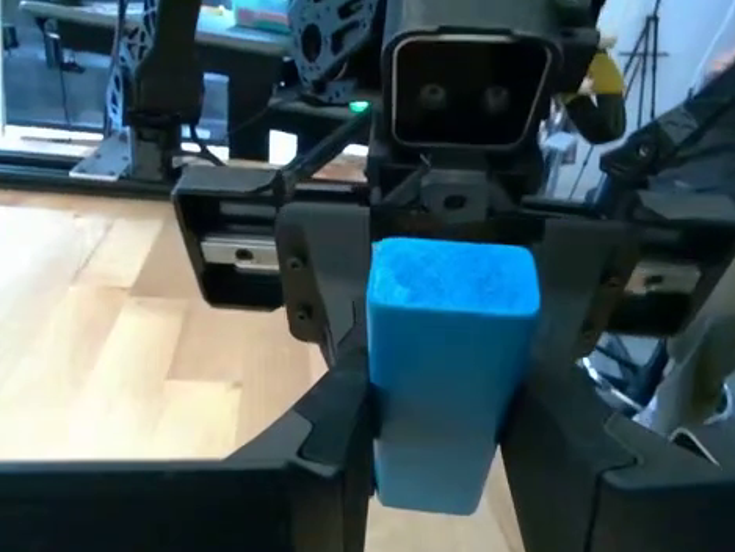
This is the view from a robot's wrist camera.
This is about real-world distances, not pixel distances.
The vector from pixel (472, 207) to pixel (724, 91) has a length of sixty-one centimetres.
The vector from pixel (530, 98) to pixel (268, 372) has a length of twenty-six centimetres.
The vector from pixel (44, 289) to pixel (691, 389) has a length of one hundred eighteen centimetres.
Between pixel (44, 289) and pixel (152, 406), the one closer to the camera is pixel (152, 406).
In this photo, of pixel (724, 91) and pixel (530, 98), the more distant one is pixel (724, 91).
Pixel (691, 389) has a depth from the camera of one hundred six centimetres.
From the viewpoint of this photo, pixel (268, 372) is thirty-four centimetres away.
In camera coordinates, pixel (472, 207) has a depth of sixteen centimetres.
